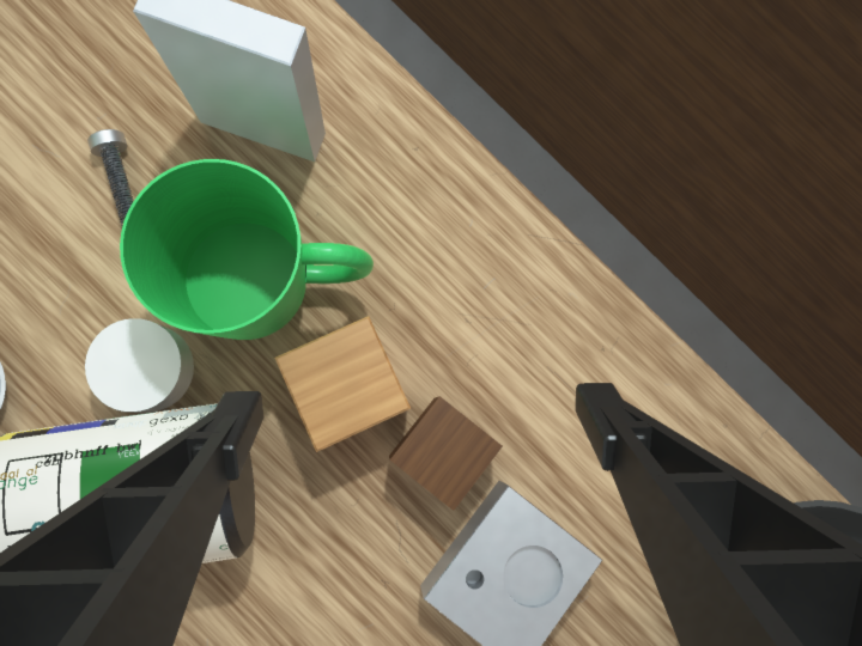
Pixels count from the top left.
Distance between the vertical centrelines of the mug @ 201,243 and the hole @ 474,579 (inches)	7.7
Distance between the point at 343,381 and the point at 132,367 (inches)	4.3
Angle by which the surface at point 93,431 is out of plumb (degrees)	30
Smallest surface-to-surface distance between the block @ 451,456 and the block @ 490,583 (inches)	0.6
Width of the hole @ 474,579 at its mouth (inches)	0.4
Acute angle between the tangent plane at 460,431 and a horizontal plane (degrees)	0
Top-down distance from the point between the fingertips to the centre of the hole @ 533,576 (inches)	4.2
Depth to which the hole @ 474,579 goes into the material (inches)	0.5
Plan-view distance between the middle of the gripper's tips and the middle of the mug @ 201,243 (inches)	4.3
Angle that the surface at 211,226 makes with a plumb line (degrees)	5
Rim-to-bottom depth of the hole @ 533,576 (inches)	0.2
